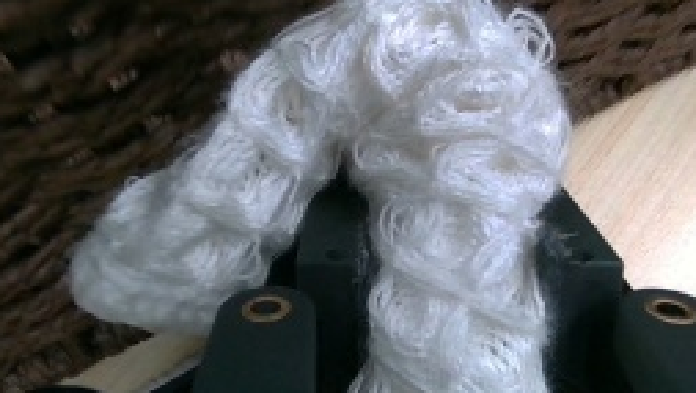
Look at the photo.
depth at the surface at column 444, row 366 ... 68 millimeters
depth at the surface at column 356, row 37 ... 70 millimeters
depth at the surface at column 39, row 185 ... 80 millimeters
